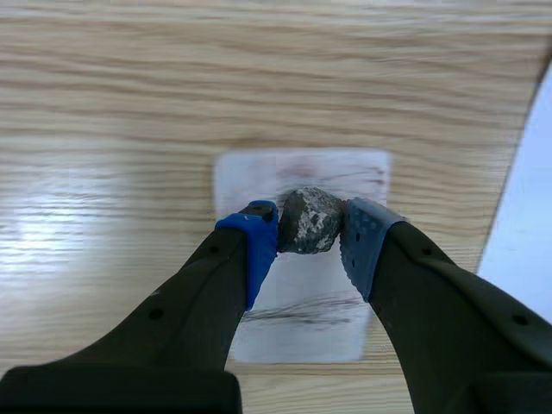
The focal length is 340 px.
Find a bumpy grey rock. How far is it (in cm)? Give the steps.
Location: (311, 222)
Opposite edges: (281, 218), (342, 223)
Apparent span = sqrt((342 - 281)**2 + (223 - 218)**2) = 61 px
Real span ~ 2.3 cm
Distance = focal length * real span / apparent span = 340 * 2.3 / 61 = 12.8 cm
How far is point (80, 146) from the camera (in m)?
0.124
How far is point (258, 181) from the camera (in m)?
0.116
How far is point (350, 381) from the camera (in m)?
0.182
